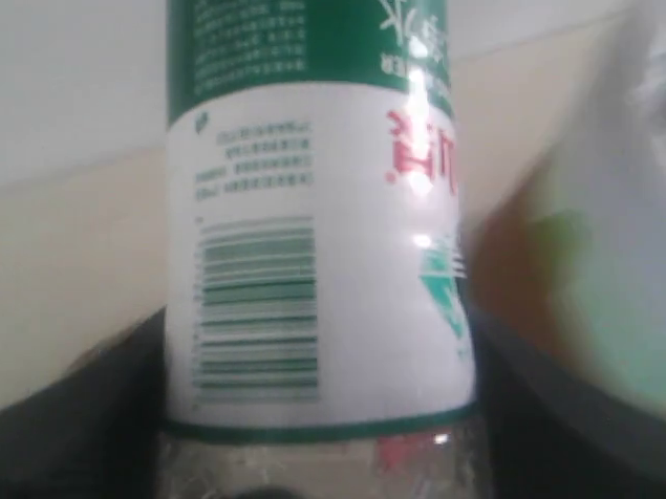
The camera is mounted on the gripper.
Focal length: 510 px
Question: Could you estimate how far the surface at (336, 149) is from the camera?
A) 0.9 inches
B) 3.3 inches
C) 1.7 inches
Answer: B

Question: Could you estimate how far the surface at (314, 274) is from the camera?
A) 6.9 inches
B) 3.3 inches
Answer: B

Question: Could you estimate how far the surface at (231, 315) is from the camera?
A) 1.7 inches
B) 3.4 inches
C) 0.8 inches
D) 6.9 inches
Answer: B

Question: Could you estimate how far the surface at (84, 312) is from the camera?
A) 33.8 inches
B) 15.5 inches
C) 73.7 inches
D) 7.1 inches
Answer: B

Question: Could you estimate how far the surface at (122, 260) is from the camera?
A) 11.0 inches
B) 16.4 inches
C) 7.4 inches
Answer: B

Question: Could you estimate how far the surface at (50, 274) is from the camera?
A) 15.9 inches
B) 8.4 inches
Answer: A

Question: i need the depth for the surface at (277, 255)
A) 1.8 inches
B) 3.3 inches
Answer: B

